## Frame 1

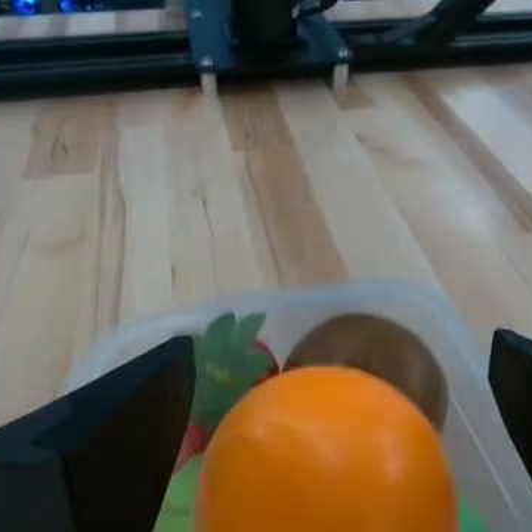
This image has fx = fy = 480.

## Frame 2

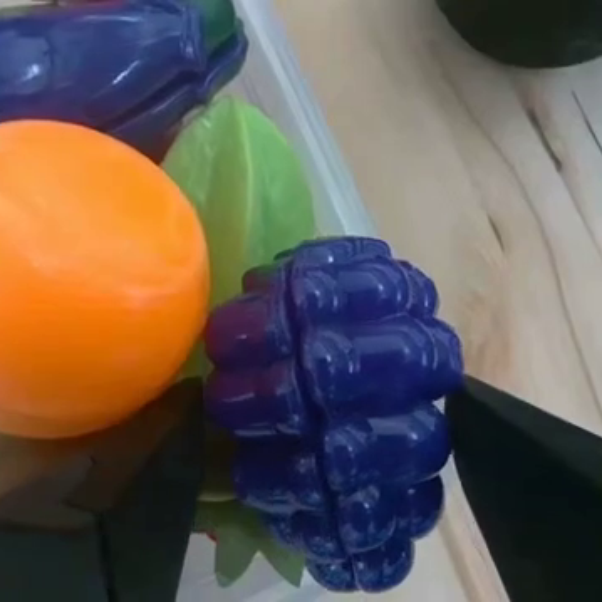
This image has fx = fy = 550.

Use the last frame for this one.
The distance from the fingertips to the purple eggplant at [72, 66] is eight centimetres.
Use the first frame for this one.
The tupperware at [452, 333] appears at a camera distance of twenty-two centimetres.
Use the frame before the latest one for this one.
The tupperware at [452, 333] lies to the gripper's right.
